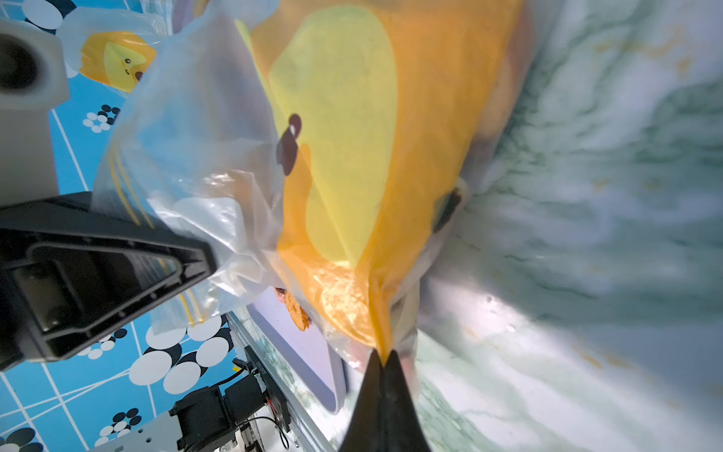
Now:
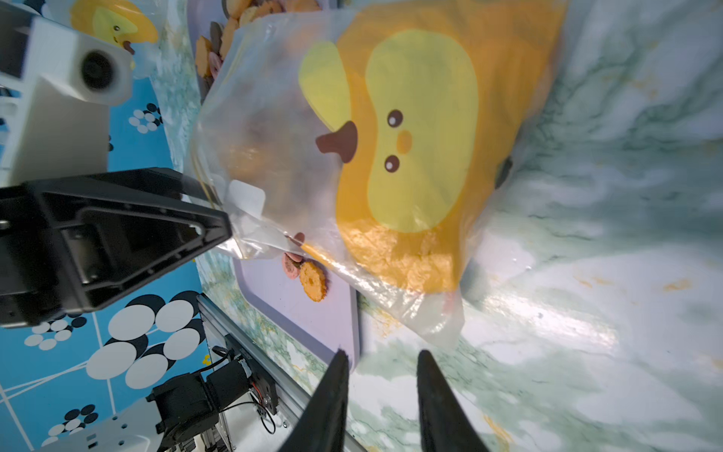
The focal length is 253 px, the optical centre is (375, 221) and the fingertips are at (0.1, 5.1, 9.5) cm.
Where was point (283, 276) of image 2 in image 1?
[275, 299]
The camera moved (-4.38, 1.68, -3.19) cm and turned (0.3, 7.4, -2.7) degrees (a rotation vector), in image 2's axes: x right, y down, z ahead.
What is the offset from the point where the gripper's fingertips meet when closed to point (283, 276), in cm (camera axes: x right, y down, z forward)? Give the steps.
Match in image 1: (275, 299)
Lens distortion: small
Corrected for the turn = (275, 299) rotated by (-0.3, -7.4, 2.7) degrees = (231, 300)
Disparity in x = 231 - 283 = -52 px
Pixels from centre = 231 - 375 = -144 px
Depth = (focal length * move right - pixels from centre * move ahead) / disparity = (253 * (-4.38) - (-144) * (-3.19)) / (-52) = (-1108.14 - 459.36) / (-52) = -1567.5 / (-52) = 30.1 cm
Right of the camera: about -11.0 cm
Down from the camera: about 6.1 cm
Offset = (right, down, depth) - fingertips = (-11.0, 6.1, 30.1) - (0.1, 5.1, 9.5) = (-11.1, 1.0, 20.6) cm
Between the fingers? no
